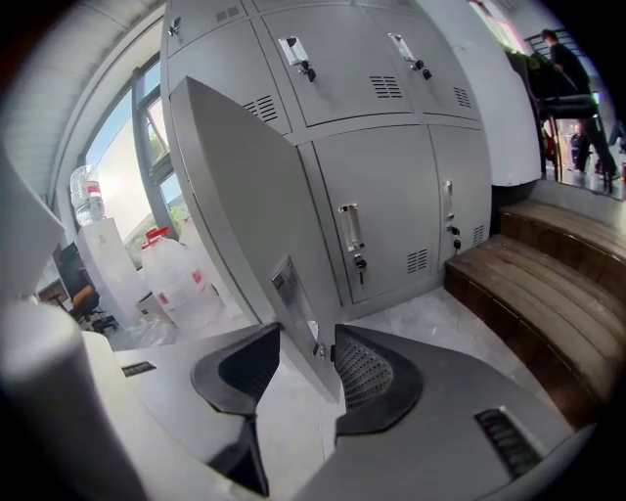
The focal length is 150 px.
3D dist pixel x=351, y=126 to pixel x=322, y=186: 14.4 cm
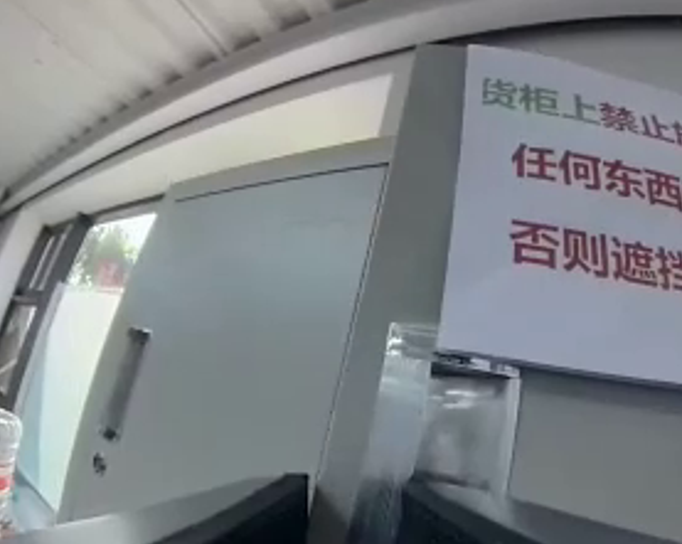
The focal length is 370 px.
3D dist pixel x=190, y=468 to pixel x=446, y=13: 116.8 cm
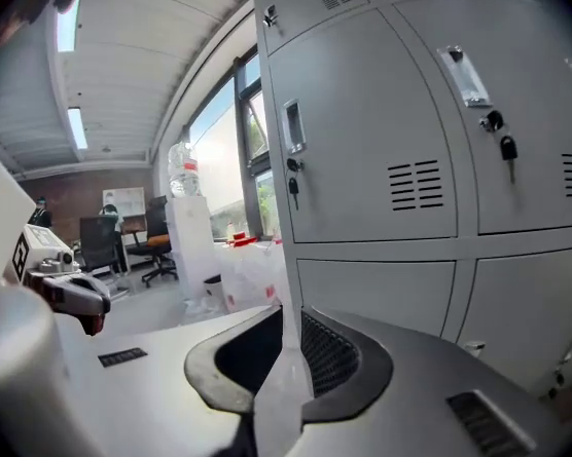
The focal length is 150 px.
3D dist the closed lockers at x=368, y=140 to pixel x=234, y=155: 170.6 cm
